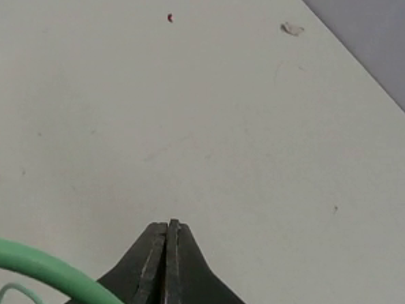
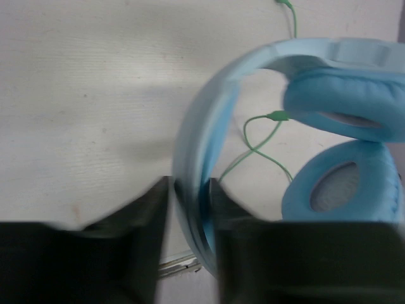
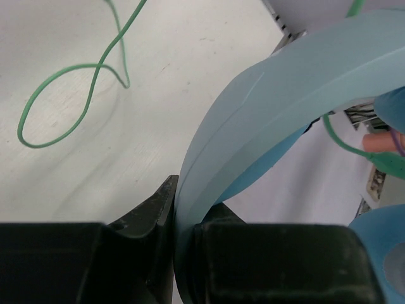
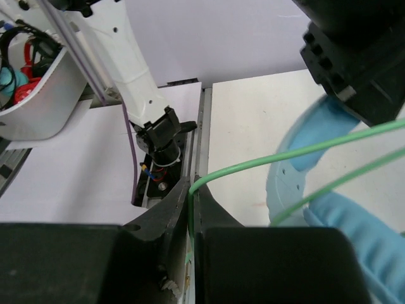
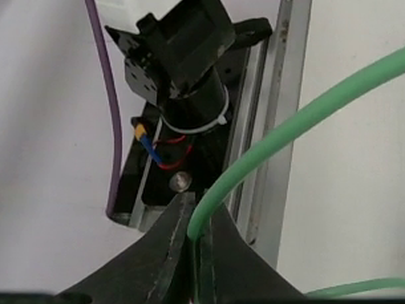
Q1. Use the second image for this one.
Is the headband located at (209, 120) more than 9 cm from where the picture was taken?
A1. yes

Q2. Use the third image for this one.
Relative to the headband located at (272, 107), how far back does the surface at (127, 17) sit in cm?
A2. about 34.6 cm

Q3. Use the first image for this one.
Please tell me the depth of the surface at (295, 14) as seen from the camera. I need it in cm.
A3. about 72.2 cm

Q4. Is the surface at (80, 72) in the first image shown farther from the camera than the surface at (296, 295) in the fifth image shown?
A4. yes

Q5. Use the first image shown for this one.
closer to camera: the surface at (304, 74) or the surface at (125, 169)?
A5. the surface at (125, 169)

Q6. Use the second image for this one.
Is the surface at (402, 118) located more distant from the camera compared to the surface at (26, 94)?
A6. no

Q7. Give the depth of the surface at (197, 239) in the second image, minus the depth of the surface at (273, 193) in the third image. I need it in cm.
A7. -42.4 cm

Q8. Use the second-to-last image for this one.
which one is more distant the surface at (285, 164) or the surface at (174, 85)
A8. the surface at (174, 85)

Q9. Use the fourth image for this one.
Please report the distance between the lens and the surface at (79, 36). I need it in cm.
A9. about 64.8 cm

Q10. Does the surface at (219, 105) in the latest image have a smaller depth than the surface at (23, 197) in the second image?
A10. no

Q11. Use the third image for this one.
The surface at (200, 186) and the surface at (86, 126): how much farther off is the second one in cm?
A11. about 28.3 cm

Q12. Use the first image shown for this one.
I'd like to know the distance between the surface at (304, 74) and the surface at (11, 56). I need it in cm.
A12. about 34.2 cm

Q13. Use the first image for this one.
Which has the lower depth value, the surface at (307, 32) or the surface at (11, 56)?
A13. the surface at (11, 56)

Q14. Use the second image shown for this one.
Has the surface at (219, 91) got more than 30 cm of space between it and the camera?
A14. no

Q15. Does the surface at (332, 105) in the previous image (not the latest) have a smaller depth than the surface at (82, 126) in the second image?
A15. yes

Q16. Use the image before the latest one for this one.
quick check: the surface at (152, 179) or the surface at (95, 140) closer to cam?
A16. the surface at (152, 179)

